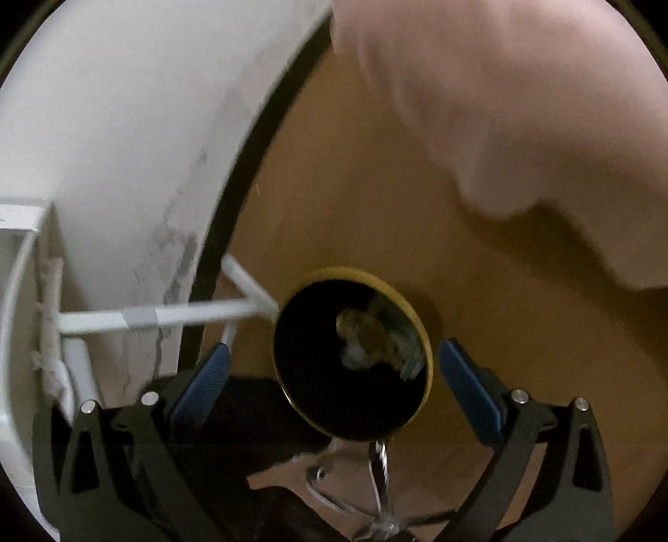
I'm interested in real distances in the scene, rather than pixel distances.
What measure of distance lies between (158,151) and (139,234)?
0.248 m

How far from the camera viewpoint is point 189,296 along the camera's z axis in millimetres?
847

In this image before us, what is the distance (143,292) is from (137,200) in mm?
310

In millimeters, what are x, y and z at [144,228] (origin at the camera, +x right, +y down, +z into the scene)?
(-553, -145, 605)

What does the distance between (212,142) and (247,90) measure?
0.196m

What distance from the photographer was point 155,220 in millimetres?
624

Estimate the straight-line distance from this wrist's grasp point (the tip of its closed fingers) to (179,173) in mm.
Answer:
741

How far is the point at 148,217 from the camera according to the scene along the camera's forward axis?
23.64 inches

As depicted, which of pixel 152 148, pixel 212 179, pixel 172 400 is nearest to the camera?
pixel 172 400

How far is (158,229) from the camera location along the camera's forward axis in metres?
0.647

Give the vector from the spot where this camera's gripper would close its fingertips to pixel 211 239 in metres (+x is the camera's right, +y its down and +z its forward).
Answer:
(-0.412, -0.166, 0.679)

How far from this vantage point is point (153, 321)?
0.421m

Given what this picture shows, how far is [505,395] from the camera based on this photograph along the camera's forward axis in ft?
0.222

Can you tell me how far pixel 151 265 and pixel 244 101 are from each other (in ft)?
1.928

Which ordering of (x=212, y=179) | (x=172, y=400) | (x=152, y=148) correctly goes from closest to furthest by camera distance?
(x=172, y=400) → (x=152, y=148) → (x=212, y=179)

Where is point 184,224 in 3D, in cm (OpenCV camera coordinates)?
(-46.7, -16.7, 71.2)

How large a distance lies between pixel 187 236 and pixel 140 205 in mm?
202

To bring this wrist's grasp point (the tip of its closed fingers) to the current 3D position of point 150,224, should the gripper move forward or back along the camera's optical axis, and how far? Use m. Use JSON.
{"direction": "forward", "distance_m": 0.488}

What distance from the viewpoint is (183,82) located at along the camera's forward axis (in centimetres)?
45.1

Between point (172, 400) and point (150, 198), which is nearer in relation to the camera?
point (172, 400)

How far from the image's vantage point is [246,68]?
21.93 inches

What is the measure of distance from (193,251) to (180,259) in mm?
55

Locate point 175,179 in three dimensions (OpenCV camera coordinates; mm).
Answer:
(-456, -286, 617)

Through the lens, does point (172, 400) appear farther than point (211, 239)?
No

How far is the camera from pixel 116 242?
0.545 m

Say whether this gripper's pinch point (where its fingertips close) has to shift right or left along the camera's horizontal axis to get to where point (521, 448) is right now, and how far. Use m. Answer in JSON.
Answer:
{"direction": "right", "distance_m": 0.049}

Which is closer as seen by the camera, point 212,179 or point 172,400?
point 172,400
